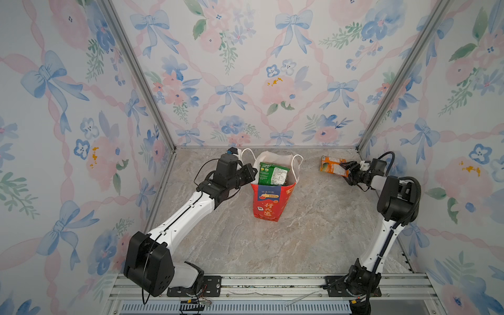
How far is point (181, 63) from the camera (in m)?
0.879
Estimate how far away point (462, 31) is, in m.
0.705
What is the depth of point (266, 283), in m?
0.766
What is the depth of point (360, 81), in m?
0.947
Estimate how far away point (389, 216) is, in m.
0.605
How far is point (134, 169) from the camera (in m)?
0.887
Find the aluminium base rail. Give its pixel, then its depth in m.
(242, 294), 0.740 m
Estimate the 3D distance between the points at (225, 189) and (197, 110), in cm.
64.3
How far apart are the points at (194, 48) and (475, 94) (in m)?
1.013
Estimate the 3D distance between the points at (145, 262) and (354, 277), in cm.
66.1
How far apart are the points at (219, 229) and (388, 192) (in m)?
0.681
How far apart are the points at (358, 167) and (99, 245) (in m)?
1.132
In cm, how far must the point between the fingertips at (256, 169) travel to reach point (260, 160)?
7.0
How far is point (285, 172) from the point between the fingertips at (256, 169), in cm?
12.2
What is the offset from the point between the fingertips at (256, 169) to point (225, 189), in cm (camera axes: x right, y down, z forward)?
-9.6, 5.7, -20.8
